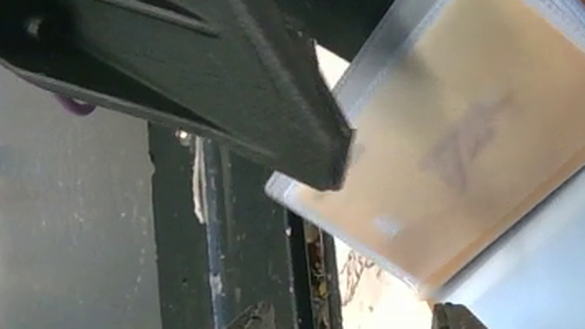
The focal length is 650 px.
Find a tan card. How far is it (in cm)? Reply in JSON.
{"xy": [496, 109], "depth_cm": 15.8}
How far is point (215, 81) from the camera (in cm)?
12.8
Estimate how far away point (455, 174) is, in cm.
17.0
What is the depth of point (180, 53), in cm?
12.9
